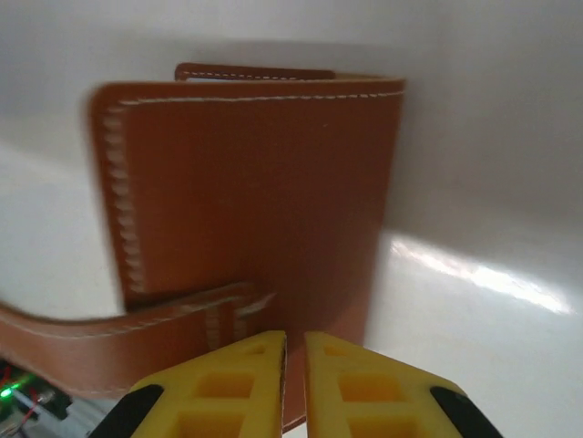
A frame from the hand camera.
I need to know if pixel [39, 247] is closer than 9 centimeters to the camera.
No.
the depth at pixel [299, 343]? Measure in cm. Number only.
10.2
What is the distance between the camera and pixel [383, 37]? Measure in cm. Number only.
9.9
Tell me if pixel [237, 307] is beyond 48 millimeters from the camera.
Yes.
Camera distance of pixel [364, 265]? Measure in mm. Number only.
113
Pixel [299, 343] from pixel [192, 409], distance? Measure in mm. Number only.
48
